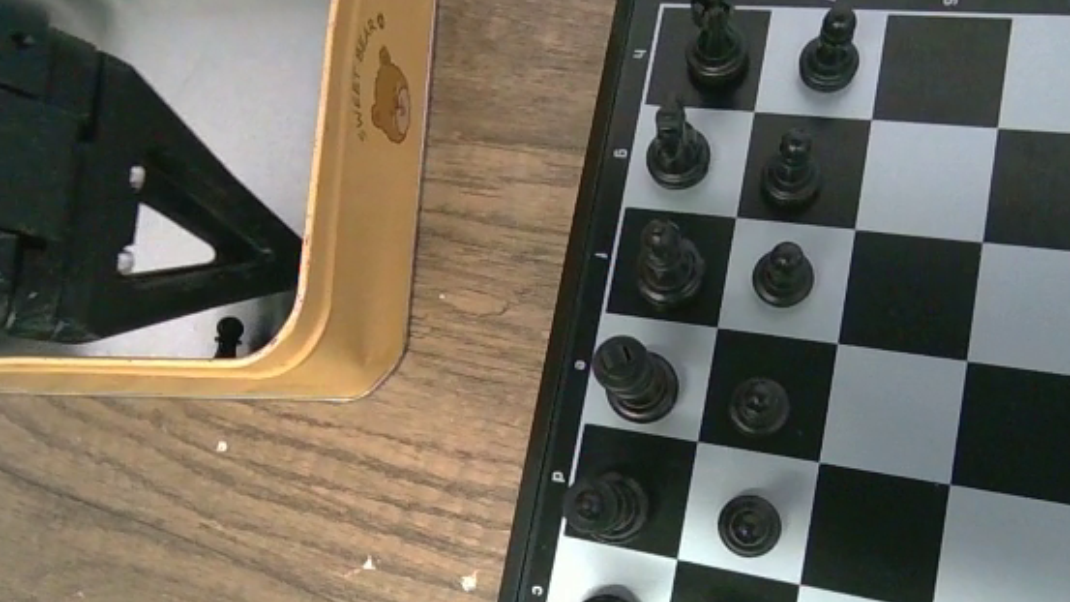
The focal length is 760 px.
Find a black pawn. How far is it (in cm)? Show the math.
Position in the image: (829, 59)
Edge pixels: (803, 49), (856, 49)
Span in the image = 856 - 803 = 53 px
True span ≈ 1.4 cm
Distance = focal length · true span / span in the image = 760 · 1.4 / 53 = 20.1 cm
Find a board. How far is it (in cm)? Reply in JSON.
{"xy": [974, 475], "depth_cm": 18.6}
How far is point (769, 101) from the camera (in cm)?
21.2
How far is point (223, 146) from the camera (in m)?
0.271
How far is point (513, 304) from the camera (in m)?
0.238
